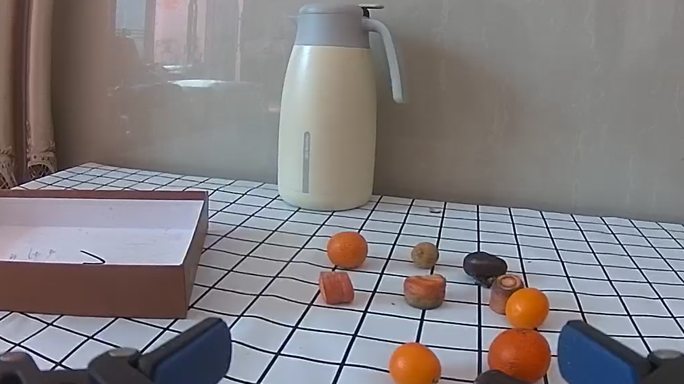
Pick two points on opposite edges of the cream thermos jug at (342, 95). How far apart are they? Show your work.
Real size ≈ 27.4 cm
Endpoints: (334, 209), (349, 4)
Size in the image = √((349 - 334)² + (209 - 4)²) = 206 px
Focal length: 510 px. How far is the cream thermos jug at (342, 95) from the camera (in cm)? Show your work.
Distance = focal length · real size / size in the image = 510 · 27.4 / 206 = 67.8 cm
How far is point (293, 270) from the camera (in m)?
0.487
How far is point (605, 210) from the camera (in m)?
0.753
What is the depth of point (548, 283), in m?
0.499
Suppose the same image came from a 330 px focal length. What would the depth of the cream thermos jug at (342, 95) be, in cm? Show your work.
Distance = focal length · real size / size in the image = 330 · 27.4 / 206 = 43.9 cm
